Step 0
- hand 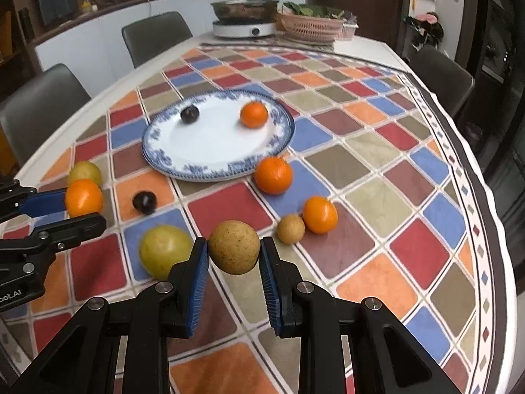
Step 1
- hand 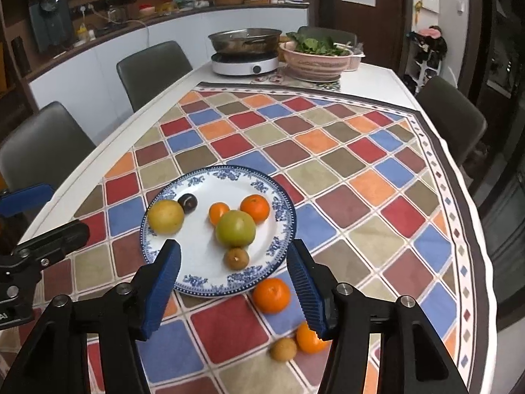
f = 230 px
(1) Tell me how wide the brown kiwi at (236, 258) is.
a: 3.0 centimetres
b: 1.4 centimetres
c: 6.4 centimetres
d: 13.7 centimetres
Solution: a: 3.0 centimetres
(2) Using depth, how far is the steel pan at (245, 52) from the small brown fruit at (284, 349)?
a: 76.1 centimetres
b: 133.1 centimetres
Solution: a: 76.1 centimetres
